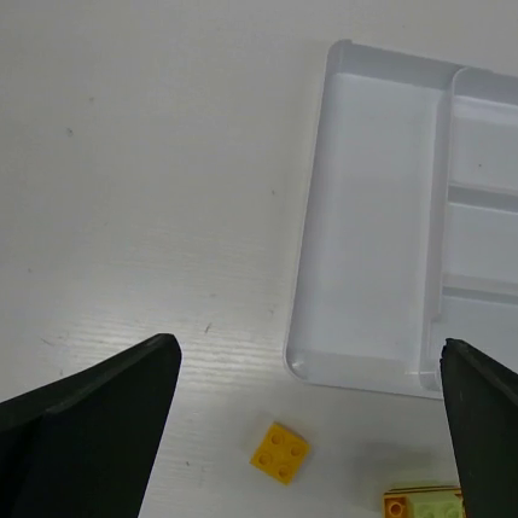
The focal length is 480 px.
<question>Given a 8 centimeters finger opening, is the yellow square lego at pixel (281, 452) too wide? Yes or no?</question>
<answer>no</answer>
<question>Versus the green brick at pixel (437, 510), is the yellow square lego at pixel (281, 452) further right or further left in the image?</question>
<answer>left</answer>
